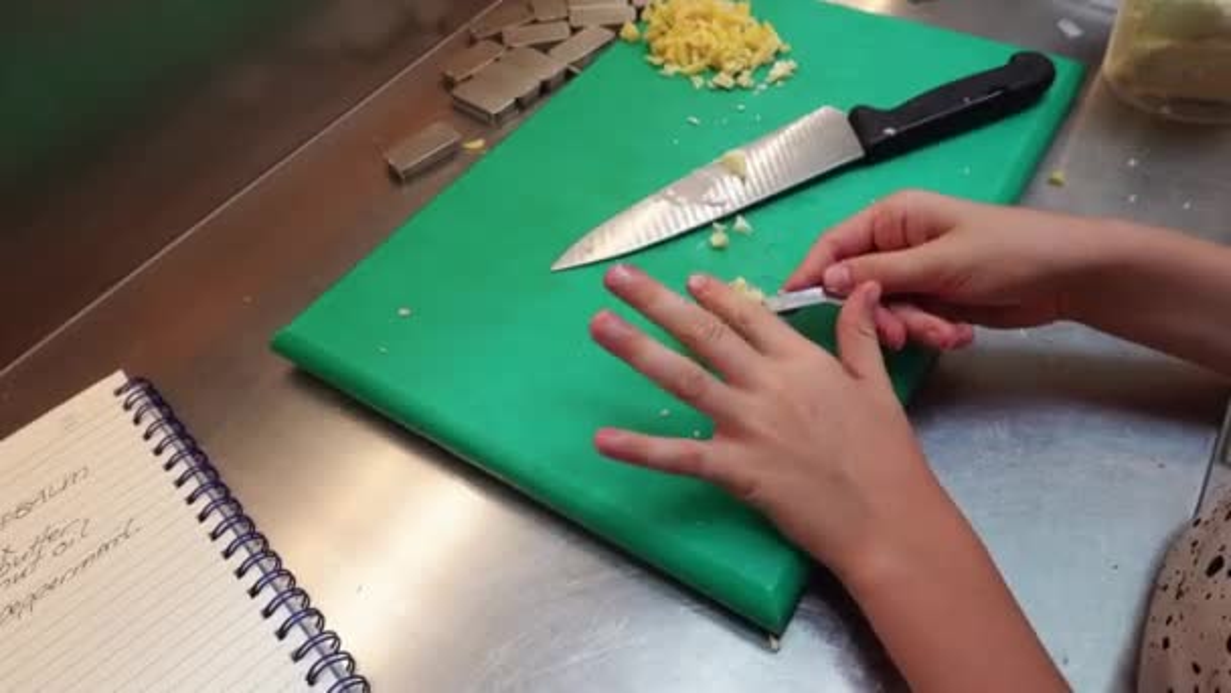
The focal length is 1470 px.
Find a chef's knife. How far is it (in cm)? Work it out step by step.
Location: (814, 155)
Endpoints: (551, 268), (1053, 65)
Span in pixels = √((1053 − 551)² + (268 − 65)²) = 541 px
True span ≈ 29.5 cm
Depth = focal length × true span ÷ span in pixels = 1470 × 29.5 ÷ 541 = 80.2 cm
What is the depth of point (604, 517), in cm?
68.1
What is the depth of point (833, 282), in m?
0.700
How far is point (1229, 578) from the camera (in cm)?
58.7
